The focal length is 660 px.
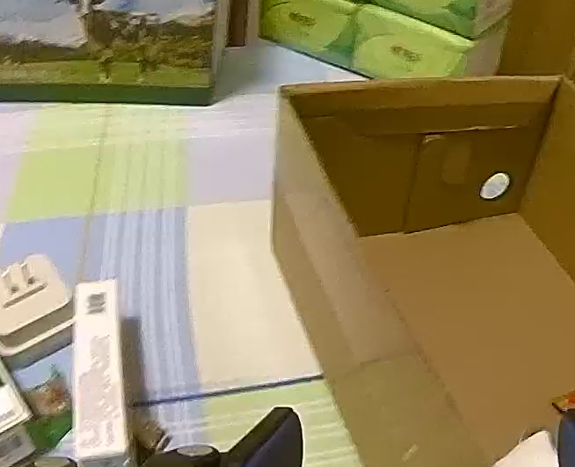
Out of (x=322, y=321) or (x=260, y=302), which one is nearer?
(x=322, y=321)

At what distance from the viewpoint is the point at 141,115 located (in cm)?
58.7

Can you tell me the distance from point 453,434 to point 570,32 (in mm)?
733

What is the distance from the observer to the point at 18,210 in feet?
1.57

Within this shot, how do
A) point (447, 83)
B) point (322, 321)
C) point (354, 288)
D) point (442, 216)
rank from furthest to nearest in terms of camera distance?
point (442, 216) > point (447, 83) > point (322, 321) > point (354, 288)

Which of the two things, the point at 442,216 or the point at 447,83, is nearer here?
the point at 447,83

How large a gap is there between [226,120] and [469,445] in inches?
17.31

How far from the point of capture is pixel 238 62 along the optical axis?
68.2 centimetres

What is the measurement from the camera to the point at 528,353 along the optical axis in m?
0.40

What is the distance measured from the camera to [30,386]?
14.16 inches

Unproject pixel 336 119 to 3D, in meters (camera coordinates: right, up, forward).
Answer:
(0.029, 0.070, 0.398)

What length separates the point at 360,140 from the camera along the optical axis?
414mm

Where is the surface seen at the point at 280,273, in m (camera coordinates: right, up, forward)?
(-0.005, -0.027, 0.444)

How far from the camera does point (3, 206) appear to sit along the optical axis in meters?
0.48

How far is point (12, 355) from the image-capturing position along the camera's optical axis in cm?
36.1

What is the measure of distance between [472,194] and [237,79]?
287mm

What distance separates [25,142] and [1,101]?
0.266ft

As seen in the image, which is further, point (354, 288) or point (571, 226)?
point (571, 226)

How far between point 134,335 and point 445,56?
384 mm

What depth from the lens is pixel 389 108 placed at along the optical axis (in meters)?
0.40

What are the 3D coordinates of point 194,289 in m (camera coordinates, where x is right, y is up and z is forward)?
(-0.062, -0.036, 0.430)

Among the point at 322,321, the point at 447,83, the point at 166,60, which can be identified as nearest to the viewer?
the point at 322,321

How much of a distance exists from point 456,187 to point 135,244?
234mm
